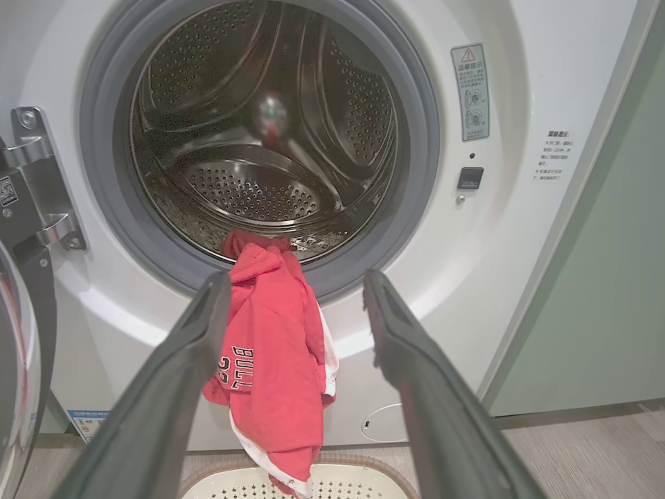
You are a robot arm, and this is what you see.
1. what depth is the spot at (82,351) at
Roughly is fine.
I'd say 39 centimeters.
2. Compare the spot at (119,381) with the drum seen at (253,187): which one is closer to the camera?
The spot at (119,381) is closer to the camera.
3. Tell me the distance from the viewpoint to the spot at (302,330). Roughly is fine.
Estimated at 39 centimeters.
